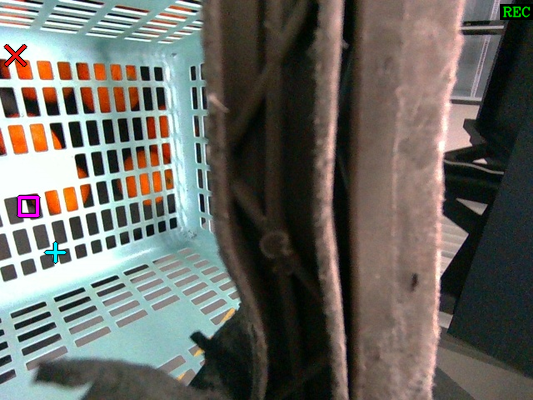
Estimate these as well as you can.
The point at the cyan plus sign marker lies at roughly 11.4 inches from the camera.
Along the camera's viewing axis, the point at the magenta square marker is 10.5 inches out.
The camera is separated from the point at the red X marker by 9.3 inches.
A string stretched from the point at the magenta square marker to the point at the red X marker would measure 4.5 inches.
